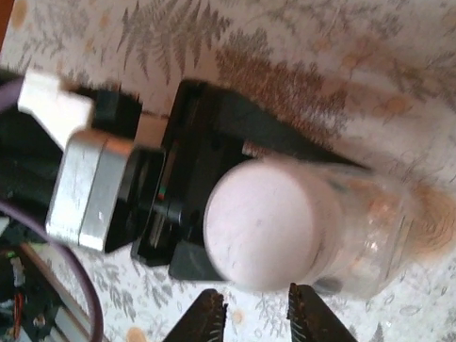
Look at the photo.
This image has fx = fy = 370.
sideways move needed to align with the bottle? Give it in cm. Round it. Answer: 1 right
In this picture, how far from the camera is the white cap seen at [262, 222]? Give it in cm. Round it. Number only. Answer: 10
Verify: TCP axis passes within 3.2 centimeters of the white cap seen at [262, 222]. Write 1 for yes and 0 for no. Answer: 1
